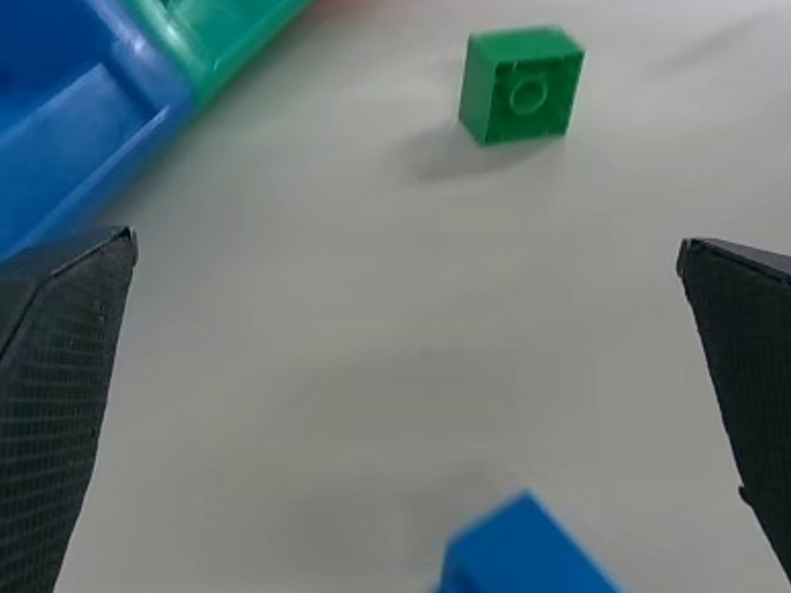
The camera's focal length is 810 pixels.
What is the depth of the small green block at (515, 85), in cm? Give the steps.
Real size ≈ 3.6 cm
Endpoints: (463, 85), (575, 85)
Apparent size = 575 - 463 = 112 px
Distance from the camera = focal length × real size / apparent size = 810 × 3.6 / 112 = 26.0 cm
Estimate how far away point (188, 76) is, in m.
0.219
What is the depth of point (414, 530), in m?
0.158
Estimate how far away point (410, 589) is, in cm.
14.9
